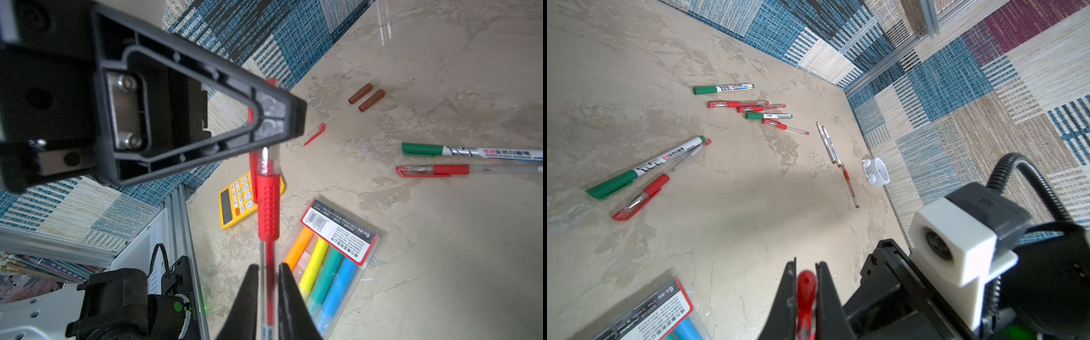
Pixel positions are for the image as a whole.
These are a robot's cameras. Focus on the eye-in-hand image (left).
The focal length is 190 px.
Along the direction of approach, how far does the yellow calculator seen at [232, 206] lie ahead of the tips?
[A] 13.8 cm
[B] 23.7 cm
B
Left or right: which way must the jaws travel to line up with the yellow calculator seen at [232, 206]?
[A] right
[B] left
B
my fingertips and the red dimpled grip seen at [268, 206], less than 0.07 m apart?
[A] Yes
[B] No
A
